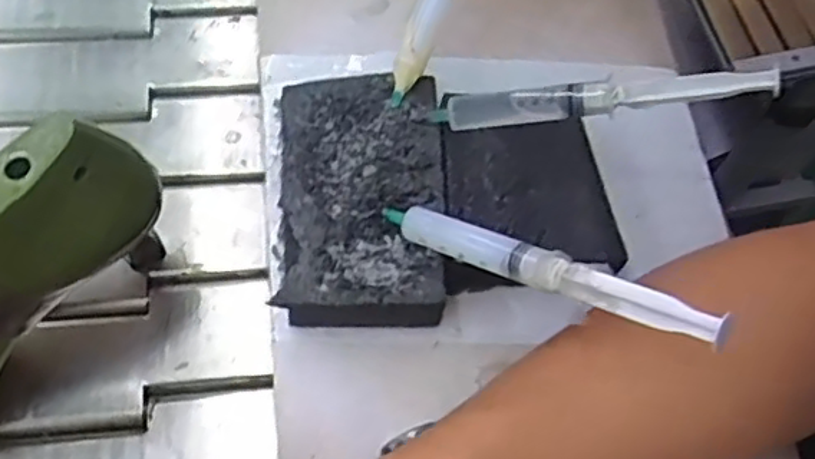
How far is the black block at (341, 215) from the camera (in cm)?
40.5
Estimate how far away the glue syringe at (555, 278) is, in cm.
33.9
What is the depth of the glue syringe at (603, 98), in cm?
38.6
